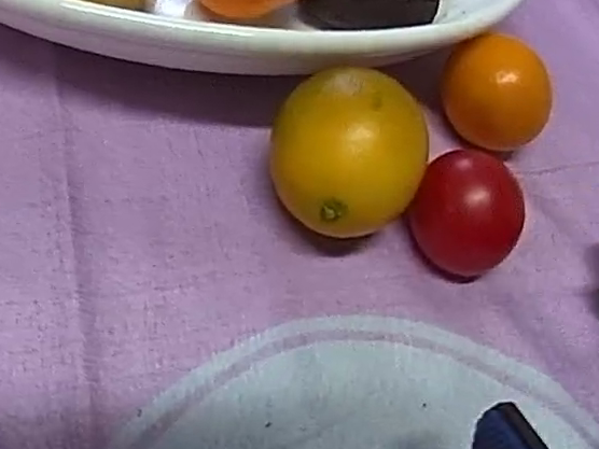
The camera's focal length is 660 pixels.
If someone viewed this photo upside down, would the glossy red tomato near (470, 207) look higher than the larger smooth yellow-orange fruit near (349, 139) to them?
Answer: yes
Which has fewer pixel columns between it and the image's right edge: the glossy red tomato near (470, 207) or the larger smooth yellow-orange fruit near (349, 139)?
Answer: the glossy red tomato
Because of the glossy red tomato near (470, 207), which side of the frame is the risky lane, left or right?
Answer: right
